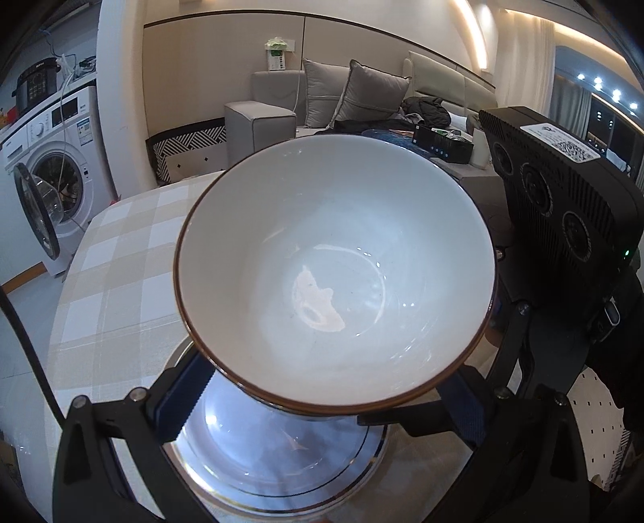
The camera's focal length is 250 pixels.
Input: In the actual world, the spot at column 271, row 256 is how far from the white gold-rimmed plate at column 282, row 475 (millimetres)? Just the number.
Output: 166
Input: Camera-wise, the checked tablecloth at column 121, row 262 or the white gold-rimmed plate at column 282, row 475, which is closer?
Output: white gold-rimmed plate
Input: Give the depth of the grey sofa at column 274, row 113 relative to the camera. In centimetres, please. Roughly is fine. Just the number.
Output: 83
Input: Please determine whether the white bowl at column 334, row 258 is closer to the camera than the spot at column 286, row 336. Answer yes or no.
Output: no
